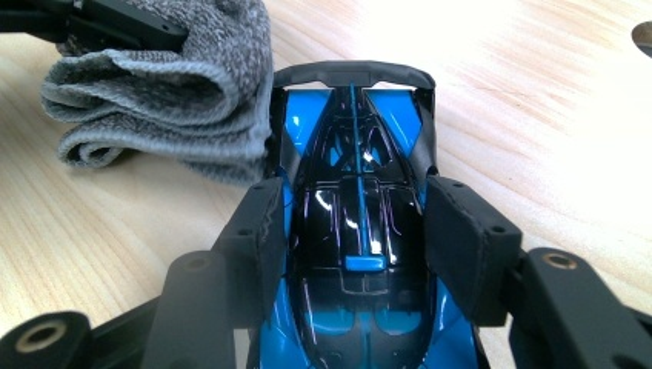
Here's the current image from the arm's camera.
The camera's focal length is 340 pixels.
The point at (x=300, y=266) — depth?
8.7 cm.
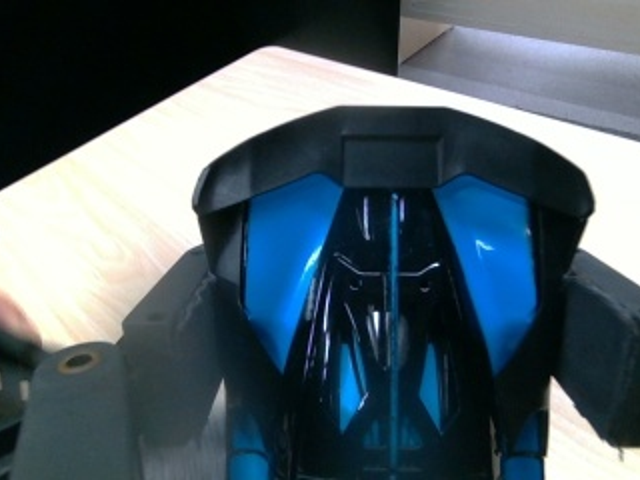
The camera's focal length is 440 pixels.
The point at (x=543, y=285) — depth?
7.5 cm.
